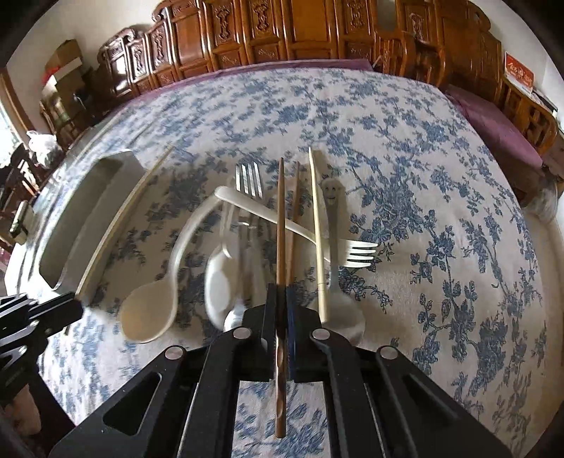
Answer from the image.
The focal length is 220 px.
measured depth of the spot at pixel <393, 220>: 18.1 centimeters
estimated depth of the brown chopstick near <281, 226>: 14.6 centimeters
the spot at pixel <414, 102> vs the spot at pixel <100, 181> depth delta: 4.6 centimeters
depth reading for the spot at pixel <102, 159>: 24.3 centimeters
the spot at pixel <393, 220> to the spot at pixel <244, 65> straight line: 124.7 centimeters
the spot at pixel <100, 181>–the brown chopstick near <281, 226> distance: 33.0 centimeters
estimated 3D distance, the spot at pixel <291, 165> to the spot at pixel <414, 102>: 31.8 centimeters
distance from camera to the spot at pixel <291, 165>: 23.3 centimeters
